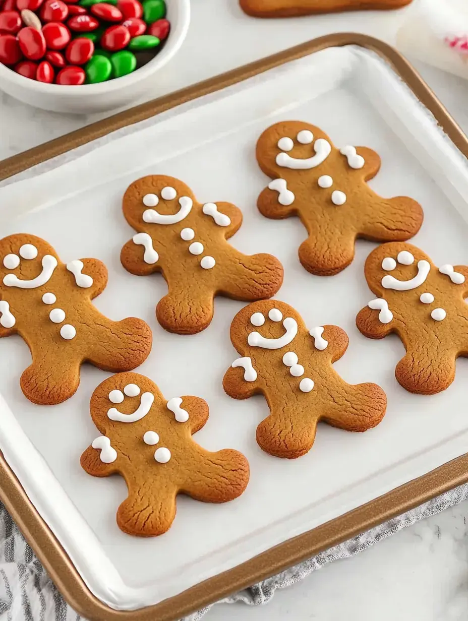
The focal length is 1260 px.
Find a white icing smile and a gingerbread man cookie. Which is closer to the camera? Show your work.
White icing smile: pixel (308, 161), depth ≈ 65.2 cm
Gingerbread man cookie: pixel (157, 452), depth ≈ 58.4 cm
Compare the depths: 58.4 < 65.2
Closer to the camera: gingerbread man cookie
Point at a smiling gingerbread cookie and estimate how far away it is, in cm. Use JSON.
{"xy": [329, 195], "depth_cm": 64.7}
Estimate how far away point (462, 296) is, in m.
0.625
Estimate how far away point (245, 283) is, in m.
0.624
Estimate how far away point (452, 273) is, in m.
0.626
